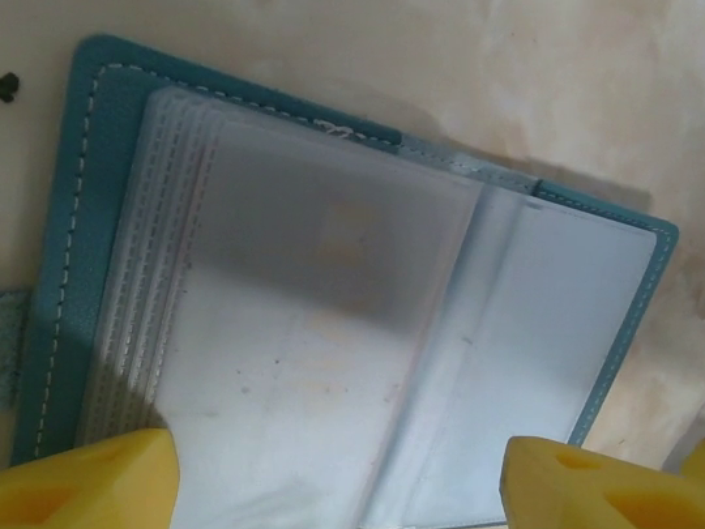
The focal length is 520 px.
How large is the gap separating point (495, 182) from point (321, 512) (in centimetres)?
8.4

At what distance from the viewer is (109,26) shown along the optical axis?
7.4cm

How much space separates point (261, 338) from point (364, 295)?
22 mm

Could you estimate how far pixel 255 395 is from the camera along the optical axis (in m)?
0.097

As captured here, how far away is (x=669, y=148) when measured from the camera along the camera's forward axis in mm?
155

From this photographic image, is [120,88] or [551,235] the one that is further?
[551,235]

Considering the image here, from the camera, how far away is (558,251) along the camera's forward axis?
12.8 cm

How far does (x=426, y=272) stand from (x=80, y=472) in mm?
70

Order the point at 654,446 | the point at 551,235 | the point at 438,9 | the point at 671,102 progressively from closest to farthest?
the point at 438,9
the point at 551,235
the point at 671,102
the point at 654,446

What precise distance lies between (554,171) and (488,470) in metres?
0.085

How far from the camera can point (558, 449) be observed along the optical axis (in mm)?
84

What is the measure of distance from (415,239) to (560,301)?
55mm

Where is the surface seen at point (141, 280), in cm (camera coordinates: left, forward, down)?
(3.4, 8.2, 0.3)

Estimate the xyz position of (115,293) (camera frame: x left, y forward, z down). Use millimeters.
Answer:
(38, 82, 5)

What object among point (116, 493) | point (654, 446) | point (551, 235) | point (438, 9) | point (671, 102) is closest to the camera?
point (116, 493)

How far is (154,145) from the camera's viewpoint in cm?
7.7

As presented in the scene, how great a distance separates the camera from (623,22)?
12.7 cm

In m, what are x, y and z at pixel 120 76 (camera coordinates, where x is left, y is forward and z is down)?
(0.034, 0.074, -0.027)

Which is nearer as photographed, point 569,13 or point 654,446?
point 569,13

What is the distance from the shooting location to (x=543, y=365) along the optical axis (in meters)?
0.141

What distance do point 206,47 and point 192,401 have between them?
0.201 ft

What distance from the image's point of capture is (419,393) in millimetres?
124

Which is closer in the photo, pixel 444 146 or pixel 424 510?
pixel 444 146
